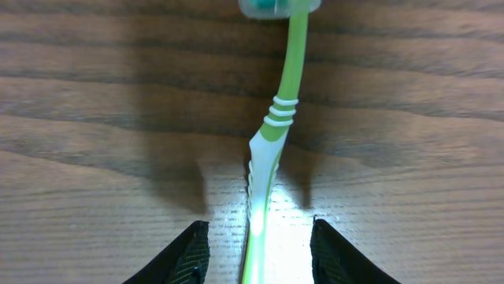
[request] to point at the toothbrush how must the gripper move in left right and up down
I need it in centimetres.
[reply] Right 0.5 cm and up 3.5 cm.
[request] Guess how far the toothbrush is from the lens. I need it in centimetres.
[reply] Roughly 8.5 cm.
